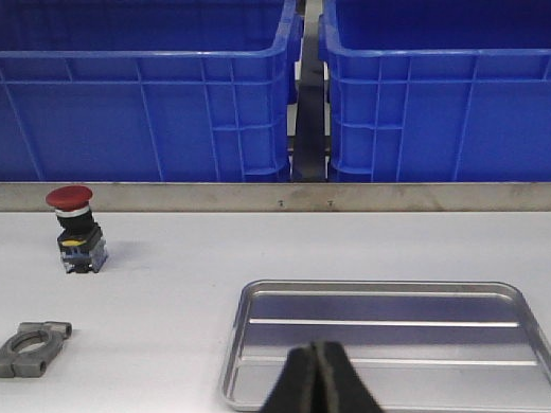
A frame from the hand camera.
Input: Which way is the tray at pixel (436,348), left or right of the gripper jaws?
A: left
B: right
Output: B
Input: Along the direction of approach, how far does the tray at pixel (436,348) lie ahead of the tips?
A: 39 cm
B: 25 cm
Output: B
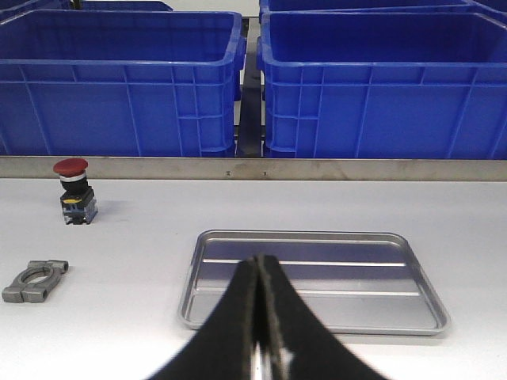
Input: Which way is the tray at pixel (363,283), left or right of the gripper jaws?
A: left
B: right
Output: B
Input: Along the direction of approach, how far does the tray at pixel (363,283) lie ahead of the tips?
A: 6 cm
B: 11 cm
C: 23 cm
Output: C
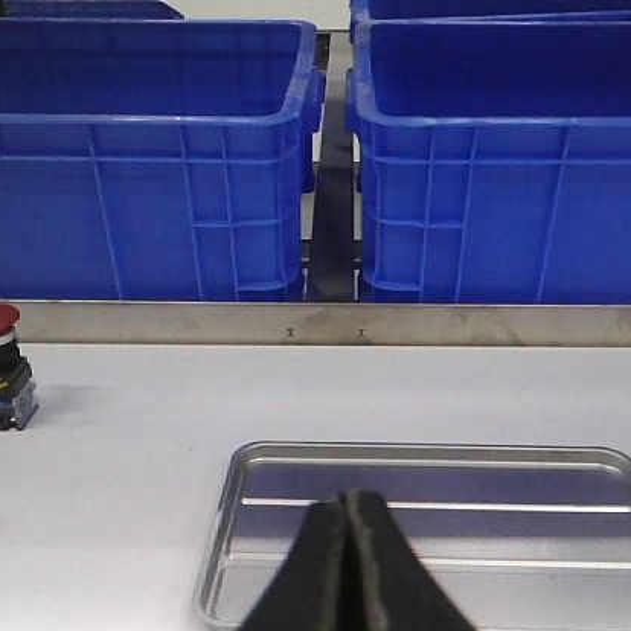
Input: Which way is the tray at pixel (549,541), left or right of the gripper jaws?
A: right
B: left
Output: A
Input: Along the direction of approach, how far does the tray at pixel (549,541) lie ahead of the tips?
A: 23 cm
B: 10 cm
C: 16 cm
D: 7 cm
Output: A
